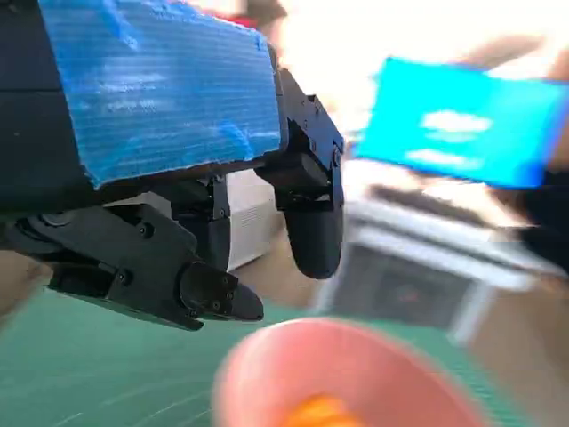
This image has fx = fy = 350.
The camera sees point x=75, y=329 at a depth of 0.356 m.
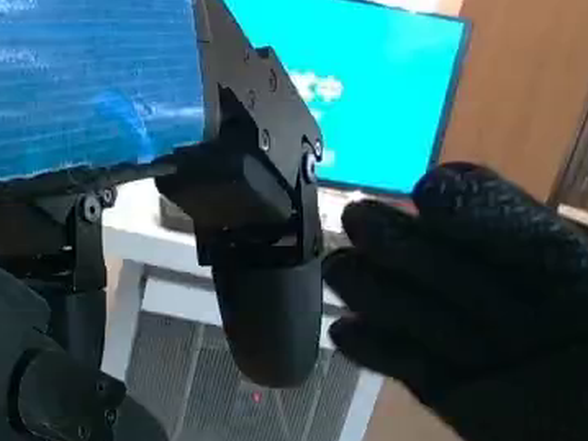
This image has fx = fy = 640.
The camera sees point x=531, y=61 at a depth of 3.547 m.
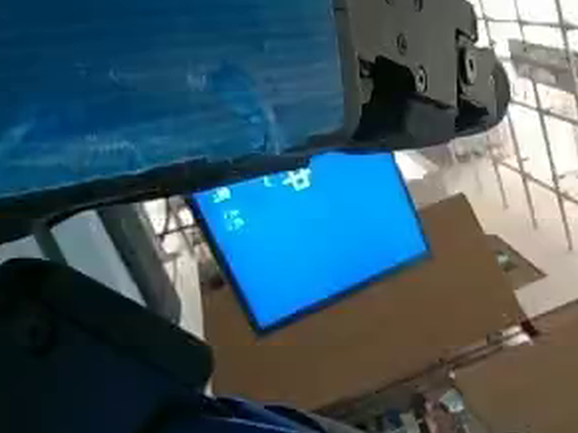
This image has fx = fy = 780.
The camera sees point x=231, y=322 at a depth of 3.929 m.
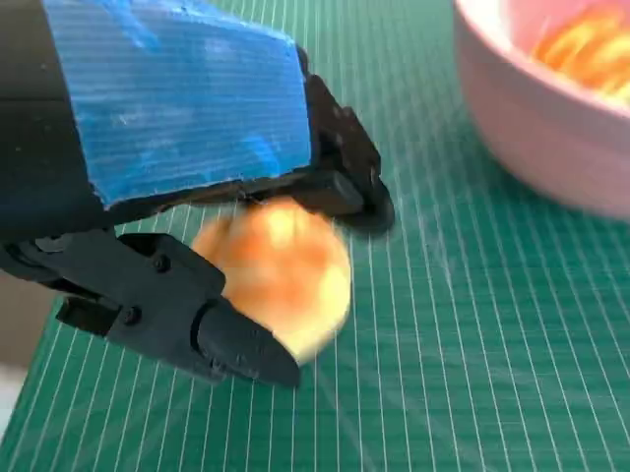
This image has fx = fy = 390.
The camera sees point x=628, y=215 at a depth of 0.160 m.
